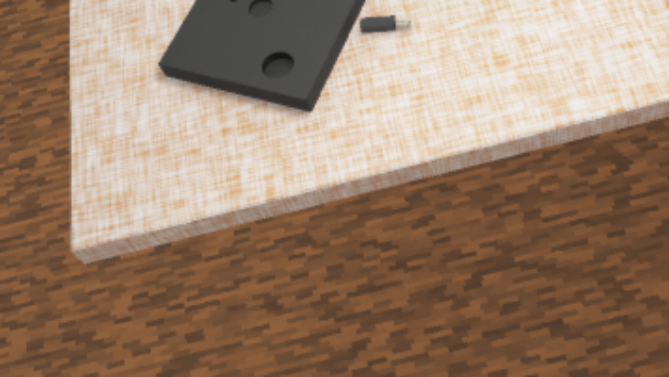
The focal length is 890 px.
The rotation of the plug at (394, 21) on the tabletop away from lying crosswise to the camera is 4°.
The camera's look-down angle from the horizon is 59°.
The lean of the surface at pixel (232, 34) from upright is 90°.
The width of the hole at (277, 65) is 30mm.
